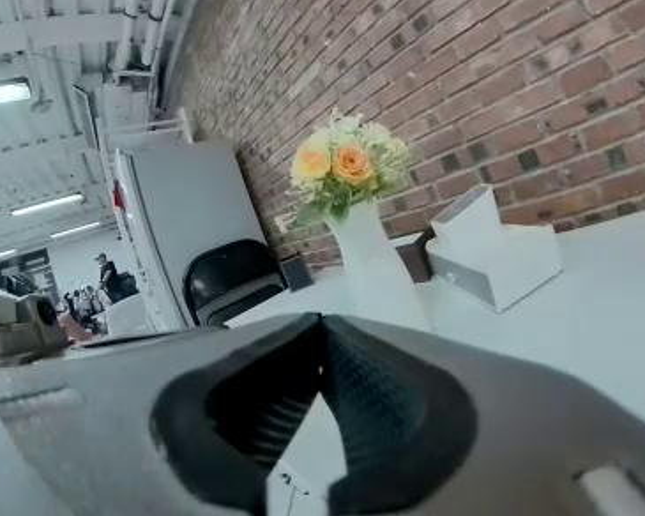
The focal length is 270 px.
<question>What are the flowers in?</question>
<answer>a white vase</answer>
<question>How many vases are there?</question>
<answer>There is one vase.</answer>
<question>What distance separates point [301, 241] from the camera, in m? Answer in a sentence.</question>
<answer>In this image, the depth of point [301, 241] is roughly 1.23m.</answer>
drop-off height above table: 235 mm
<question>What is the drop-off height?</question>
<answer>235 mm</answer>
<question>What distance separates point [276, 235] from the camera, in m? Answer in a sentence.</question>
<answer>The distance between the lens and point [276, 235] is 1.37m.</answer>
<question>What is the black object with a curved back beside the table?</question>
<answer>It is a black chair.</answer>
<question>Where along the depth axis is the flowers at [345, 161], counting from the camera, in m? Answer in a sentence.</question>
<answer>The depth of the flowers at [345, 161] is 0.25m.</answer>
